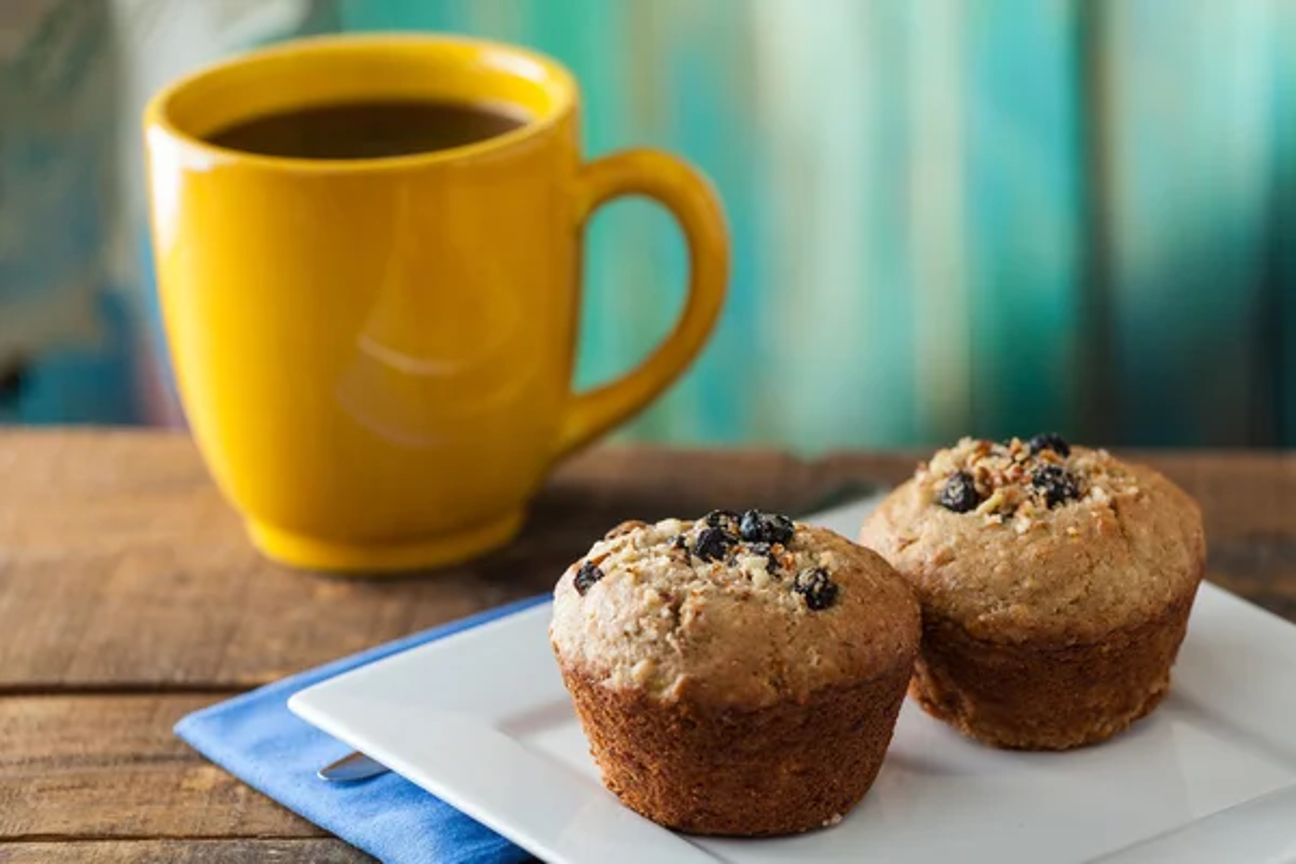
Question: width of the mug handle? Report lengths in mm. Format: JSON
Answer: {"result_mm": 35}

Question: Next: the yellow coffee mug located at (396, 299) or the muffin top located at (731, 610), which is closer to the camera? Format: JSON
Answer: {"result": "muffin top"}

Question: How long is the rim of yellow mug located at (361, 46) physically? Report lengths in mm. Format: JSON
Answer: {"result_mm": 95}

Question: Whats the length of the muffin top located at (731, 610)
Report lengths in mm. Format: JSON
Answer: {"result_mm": 65}

